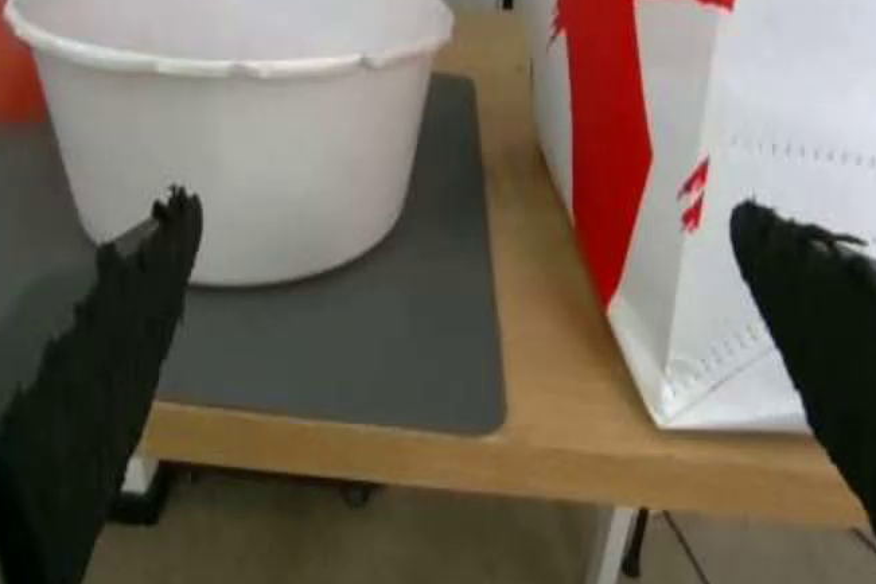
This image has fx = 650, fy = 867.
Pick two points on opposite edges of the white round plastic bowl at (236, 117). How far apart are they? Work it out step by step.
Actual size ≈ 17.9 cm
Edge pixels: (51, 117), (420, 117)
Apparent size = 420 − 51 = 369 px
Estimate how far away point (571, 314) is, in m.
0.339
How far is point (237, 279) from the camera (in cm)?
32.1
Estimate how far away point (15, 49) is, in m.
0.440
